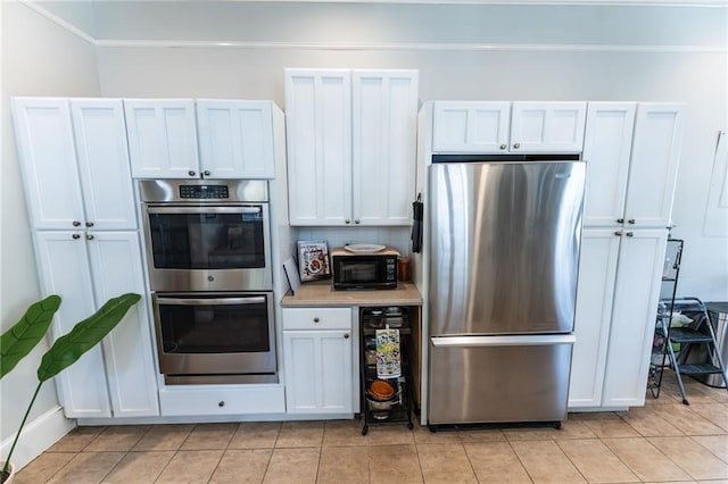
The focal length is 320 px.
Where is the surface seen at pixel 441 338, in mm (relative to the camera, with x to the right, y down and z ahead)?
(479, 591, 1948)

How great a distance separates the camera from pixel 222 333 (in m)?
1.99

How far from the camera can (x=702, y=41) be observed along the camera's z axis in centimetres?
237

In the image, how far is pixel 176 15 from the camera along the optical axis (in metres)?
2.28

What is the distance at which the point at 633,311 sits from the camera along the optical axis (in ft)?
6.70

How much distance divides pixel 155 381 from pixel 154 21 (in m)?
2.50

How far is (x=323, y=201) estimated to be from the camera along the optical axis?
86.3 inches

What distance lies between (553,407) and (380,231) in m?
1.65

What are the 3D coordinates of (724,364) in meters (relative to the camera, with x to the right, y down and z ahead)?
(2.81, 0.96, 2.48)

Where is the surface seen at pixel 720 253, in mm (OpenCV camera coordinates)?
(2920, 98, 2596)

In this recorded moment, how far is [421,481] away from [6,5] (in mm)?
3358

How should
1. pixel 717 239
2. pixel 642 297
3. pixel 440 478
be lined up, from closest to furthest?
pixel 440 478 < pixel 642 297 < pixel 717 239

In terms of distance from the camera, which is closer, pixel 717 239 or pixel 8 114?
pixel 8 114

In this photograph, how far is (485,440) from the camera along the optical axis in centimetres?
197

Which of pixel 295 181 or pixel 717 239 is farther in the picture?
pixel 717 239

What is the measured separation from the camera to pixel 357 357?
202cm

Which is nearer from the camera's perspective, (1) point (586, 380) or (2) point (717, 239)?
(1) point (586, 380)

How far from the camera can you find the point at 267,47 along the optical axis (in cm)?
232

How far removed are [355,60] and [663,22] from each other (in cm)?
230

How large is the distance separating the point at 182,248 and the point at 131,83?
144cm

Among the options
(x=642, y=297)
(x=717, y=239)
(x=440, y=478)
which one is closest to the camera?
(x=440, y=478)

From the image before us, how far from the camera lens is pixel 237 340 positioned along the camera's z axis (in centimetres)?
200

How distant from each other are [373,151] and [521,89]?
50.8 inches
